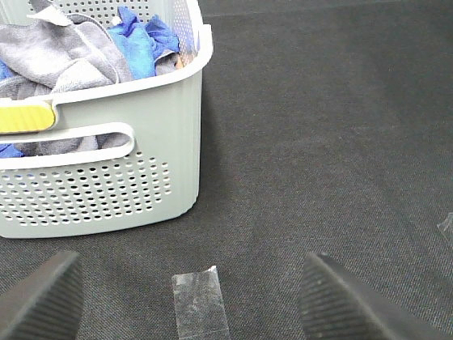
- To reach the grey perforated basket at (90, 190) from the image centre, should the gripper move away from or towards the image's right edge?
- Away from.
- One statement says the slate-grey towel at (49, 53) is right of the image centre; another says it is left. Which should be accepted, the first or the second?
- The second.
